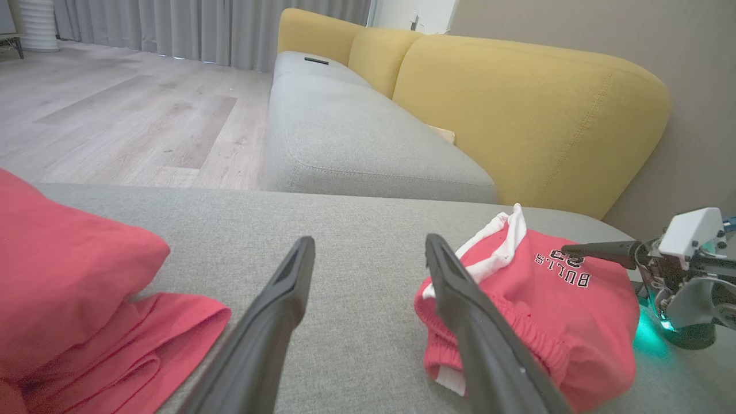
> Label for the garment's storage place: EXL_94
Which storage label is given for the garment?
EXL_94
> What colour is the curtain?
The curtain is grey.
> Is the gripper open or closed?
It is open.
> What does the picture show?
A robot gripper is over a grey sofa with red clothing on it, with another robot arm at the right touching a red garment, and a yellow backrest and a wood-look floor behind.
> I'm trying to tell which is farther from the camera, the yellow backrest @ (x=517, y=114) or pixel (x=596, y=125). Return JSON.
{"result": "yellow backrest @ (x=517, y=114)"}
